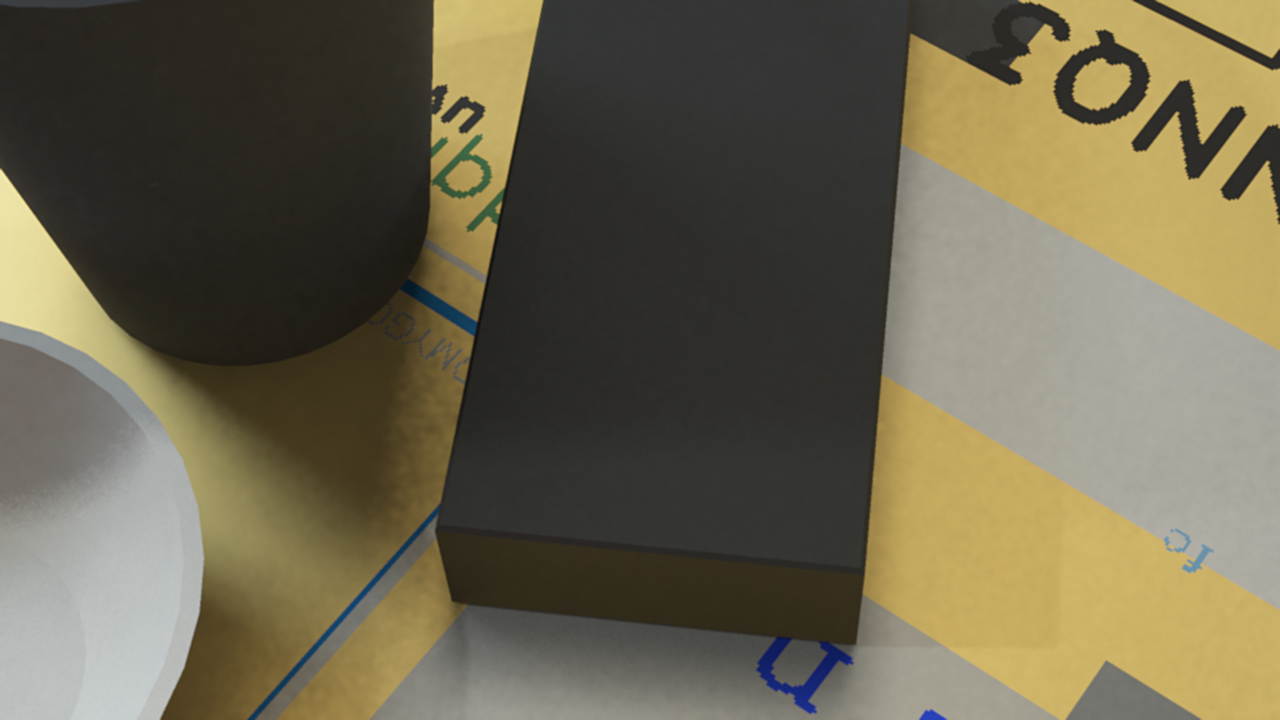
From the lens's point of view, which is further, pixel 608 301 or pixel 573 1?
pixel 573 1

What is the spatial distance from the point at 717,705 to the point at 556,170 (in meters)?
0.093

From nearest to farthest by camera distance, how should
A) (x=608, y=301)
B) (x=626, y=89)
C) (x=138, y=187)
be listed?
(x=138, y=187) → (x=608, y=301) → (x=626, y=89)

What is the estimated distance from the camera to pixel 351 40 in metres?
0.307

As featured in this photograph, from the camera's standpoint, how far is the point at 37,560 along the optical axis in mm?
351

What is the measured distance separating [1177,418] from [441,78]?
150 millimetres

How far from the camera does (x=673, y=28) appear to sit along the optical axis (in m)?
0.378

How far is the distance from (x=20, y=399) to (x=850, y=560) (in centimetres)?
13.6

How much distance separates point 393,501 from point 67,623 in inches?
2.20

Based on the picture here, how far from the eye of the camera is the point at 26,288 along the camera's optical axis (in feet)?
1.262

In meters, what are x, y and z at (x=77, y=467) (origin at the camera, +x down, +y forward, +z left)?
(0.017, 0.346, 0.091)

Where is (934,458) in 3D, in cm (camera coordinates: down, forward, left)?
(1.7, 36.0, -4.9)

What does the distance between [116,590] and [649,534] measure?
8.7 centimetres

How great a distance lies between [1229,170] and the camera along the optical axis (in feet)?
1.279

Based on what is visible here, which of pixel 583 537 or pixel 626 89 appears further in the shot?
pixel 626 89

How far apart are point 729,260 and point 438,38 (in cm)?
9.3

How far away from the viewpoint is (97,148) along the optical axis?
0.307 metres

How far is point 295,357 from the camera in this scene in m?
0.375

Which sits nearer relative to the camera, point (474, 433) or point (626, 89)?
point (474, 433)

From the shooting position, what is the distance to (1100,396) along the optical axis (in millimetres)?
365

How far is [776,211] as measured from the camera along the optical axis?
35.6 cm

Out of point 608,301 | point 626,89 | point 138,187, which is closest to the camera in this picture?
point 138,187

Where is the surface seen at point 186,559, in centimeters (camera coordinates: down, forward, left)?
(3.0, 31.9, 6.7)
